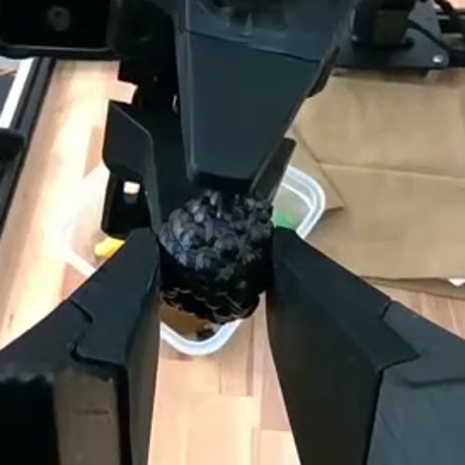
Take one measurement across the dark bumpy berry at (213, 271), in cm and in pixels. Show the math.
Physical span: about 2.4 cm
Edge pixels: (211, 320), (217, 193)
Span in the image = sqrt((217 - 211)^2 + (320 - 193)^2) = 127 px
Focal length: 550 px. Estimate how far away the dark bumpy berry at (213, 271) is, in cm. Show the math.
Depth = focal length * physical span / span in the image = 550 * 2.4 / 127 = 10.4 cm
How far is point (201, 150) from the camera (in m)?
0.112
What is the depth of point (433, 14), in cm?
59.5
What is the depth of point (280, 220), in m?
0.446
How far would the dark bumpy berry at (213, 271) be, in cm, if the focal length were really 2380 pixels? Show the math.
Depth = focal length * physical span / span in the image = 2380 * 2.4 / 127 = 45.0 cm
